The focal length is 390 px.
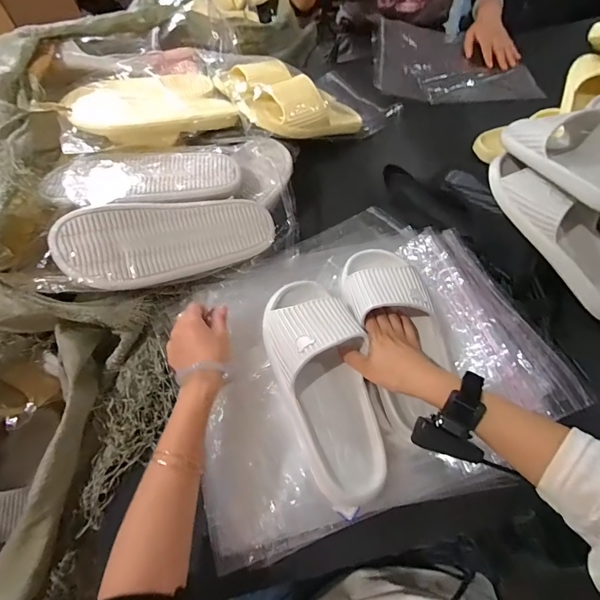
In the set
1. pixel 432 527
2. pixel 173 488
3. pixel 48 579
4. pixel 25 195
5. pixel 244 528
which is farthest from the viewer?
pixel 432 527

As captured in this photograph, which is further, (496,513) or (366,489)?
(496,513)

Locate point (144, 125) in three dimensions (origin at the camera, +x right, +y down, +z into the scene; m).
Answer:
(-0.246, -0.275, 0.610)

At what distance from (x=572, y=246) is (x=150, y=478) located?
0.568 metres

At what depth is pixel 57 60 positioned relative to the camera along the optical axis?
67.5 cm

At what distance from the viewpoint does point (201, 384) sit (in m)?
0.409

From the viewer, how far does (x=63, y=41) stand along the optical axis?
2.251 ft

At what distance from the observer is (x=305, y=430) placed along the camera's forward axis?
432mm

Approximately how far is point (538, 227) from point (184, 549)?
1.789 feet

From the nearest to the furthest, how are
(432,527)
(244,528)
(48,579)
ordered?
(244,528) < (48,579) < (432,527)

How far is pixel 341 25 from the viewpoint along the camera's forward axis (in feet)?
3.547

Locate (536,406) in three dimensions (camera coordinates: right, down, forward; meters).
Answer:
(0.280, 0.126, 0.458)

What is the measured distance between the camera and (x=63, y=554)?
45.7cm

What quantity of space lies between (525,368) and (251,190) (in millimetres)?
462

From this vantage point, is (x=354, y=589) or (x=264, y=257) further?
(x=264, y=257)

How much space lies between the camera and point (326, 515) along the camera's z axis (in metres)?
0.418

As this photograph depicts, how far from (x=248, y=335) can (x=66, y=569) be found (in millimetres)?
352

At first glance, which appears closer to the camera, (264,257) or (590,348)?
(264,257)

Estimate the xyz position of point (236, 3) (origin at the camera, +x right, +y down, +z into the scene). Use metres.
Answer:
(-0.222, -1.042, 1.356)

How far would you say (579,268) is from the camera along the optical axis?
483 mm

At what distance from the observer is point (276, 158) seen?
2.077ft

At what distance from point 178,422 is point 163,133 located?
0.463 m

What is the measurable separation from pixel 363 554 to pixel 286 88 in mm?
786
